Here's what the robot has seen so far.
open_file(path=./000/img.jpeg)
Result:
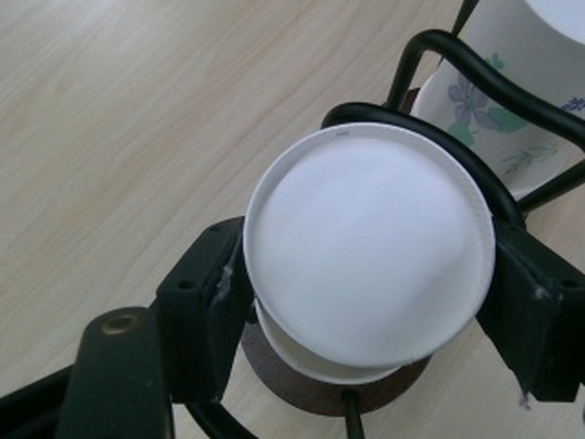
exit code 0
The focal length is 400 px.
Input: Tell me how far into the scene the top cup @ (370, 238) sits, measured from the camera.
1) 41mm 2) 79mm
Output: 2
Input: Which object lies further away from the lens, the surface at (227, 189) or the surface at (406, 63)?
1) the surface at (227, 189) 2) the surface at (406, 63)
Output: 1
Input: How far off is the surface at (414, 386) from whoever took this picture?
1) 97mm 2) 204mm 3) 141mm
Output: 2
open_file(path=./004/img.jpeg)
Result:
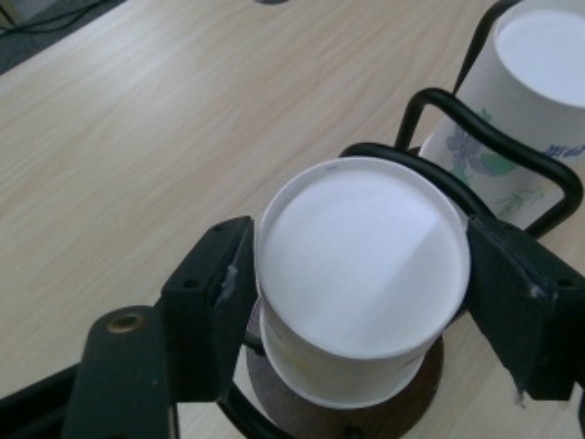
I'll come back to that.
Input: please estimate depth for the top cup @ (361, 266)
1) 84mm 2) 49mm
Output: 1
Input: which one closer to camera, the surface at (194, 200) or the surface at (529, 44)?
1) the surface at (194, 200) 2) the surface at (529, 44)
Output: 2
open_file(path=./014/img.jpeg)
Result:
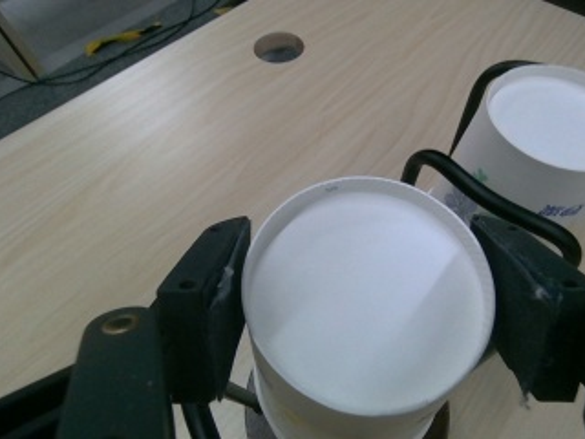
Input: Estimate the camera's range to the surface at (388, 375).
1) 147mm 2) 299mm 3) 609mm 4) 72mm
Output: 4
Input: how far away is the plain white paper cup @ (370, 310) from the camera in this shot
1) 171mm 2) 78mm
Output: 2
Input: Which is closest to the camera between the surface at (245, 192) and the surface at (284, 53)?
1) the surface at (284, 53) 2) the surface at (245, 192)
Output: 2
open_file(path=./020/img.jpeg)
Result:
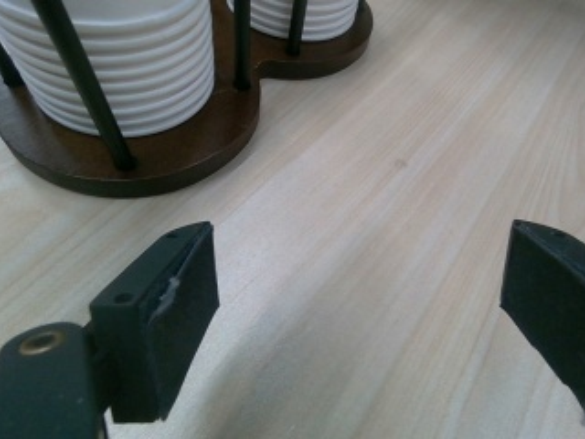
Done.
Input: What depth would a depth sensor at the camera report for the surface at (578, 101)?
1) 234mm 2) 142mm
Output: 1
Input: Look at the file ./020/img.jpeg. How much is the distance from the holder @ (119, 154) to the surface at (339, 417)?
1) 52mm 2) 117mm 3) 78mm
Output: 2
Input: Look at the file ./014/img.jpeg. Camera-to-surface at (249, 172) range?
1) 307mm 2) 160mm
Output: 1
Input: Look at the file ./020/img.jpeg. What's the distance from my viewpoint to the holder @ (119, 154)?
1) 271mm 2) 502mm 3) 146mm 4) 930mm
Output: 3
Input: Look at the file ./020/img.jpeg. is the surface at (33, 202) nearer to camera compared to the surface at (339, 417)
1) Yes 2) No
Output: 2
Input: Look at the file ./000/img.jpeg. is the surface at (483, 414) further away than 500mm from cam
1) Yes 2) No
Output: 2
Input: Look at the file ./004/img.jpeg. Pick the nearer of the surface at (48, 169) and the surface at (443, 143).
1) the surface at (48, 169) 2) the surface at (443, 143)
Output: 2
